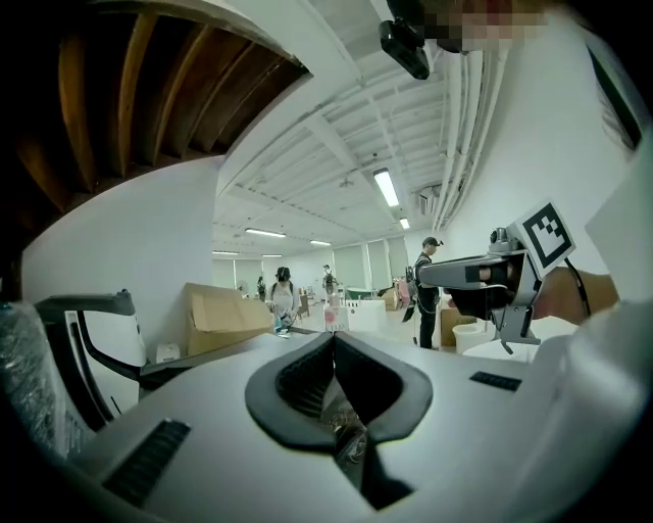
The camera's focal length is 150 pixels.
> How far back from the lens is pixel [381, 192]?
253.0 centimetres
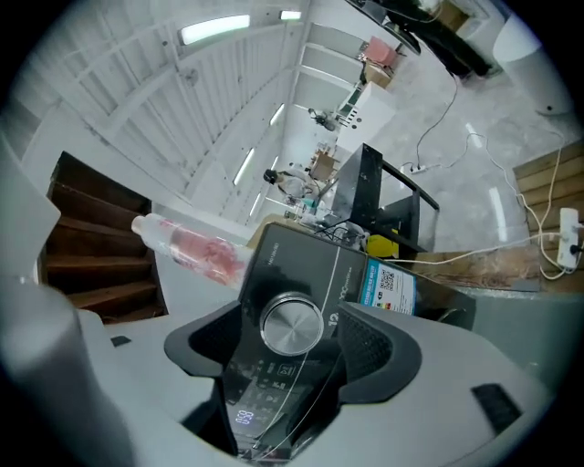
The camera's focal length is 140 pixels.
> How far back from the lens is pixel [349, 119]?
208.5 centimetres
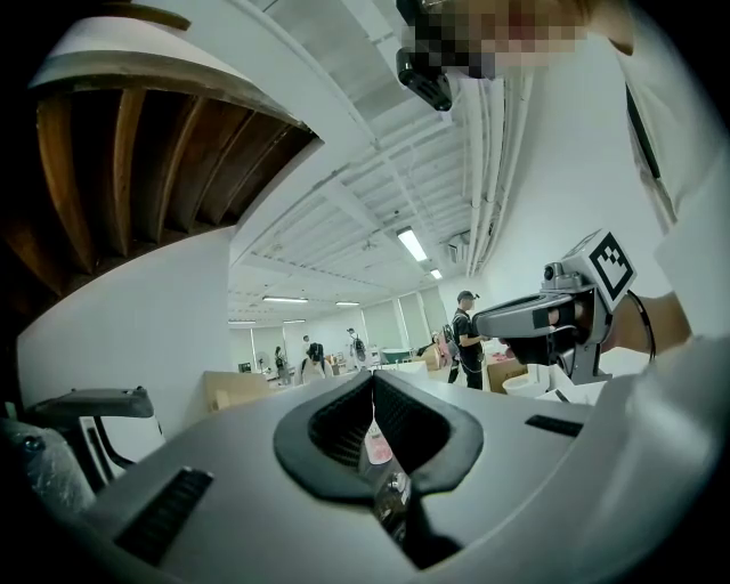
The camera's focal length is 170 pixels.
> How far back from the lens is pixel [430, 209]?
202.5 centimetres
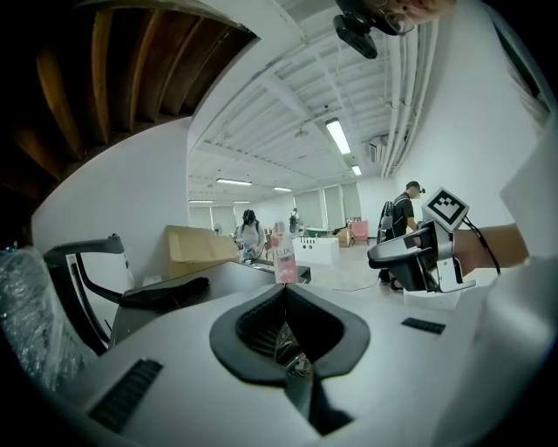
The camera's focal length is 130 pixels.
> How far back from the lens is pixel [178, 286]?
33.2 centimetres
